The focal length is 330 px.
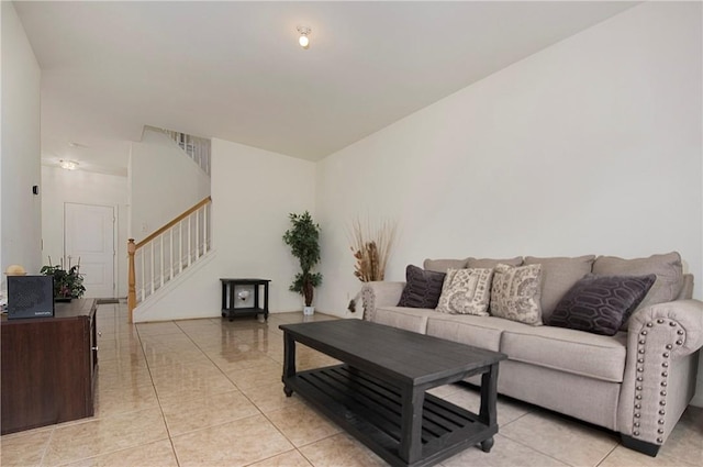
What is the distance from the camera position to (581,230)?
8.43ft

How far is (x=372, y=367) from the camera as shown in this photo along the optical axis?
4.95 feet

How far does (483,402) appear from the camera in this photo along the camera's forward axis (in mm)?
1659

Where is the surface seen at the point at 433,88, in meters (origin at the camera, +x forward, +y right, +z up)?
(3.48, 0.85, 1.51)

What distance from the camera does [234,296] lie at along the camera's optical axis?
4988mm

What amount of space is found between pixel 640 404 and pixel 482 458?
80 centimetres

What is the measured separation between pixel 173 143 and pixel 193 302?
9.80 feet

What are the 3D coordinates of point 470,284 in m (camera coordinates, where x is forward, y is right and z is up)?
(2.72, 0.97, -0.41)

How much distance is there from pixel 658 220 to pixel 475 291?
4.18 feet

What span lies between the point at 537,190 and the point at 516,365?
1.52 meters

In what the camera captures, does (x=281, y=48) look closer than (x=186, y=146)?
Yes

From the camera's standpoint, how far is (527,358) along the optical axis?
197cm

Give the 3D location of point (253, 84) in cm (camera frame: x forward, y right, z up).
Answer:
(345, -102, 155)

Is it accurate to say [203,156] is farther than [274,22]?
Yes

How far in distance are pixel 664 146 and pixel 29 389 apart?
409 centimetres

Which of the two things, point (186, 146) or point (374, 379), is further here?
point (186, 146)

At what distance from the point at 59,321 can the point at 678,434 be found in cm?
343

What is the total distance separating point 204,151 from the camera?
6258mm

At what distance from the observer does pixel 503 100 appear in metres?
3.12

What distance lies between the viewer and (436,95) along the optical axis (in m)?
3.61

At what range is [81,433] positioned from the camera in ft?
5.73

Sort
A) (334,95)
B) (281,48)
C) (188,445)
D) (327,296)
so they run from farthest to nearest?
(327,296)
(334,95)
(281,48)
(188,445)

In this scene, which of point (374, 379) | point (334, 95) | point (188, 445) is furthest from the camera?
point (334, 95)
